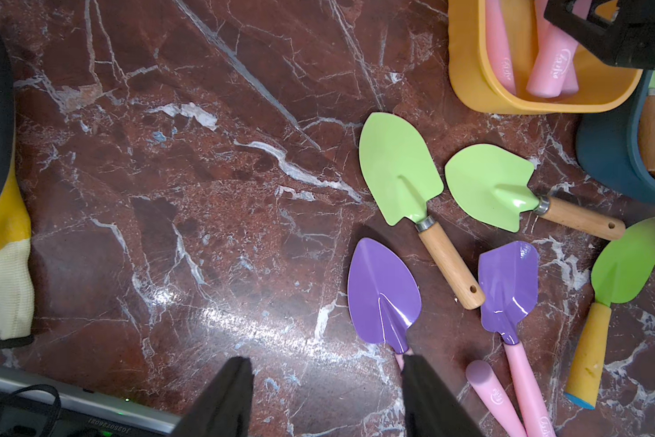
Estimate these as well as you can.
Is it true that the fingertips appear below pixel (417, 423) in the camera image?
No.
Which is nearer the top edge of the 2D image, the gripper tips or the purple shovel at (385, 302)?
The purple shovel at (385, 302) is nearer the top of the 2D image than the gripper tips.
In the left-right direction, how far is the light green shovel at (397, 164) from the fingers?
The left/right gap between the gripper fingers and the light green shovel at (397, 164) measures 6.9 centimeters right.
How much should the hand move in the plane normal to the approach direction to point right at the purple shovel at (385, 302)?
The sideways and vertical offset from the gripper's axis to the purple shovel at (385, 302) is 5.8 centimeters right and 12.3 centimeters down.
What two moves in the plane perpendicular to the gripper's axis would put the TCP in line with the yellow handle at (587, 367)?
In the tool frame, pointing the fingers straight at the yellow handle at (587, 367) calls for a shift of 27.0 centimeters right and 19.3 centimeters down.
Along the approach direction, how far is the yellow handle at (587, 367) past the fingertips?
The forward distance from the fingertips along the tool axis to the yellow handle at (587, 367) is 14.0 centimeters.
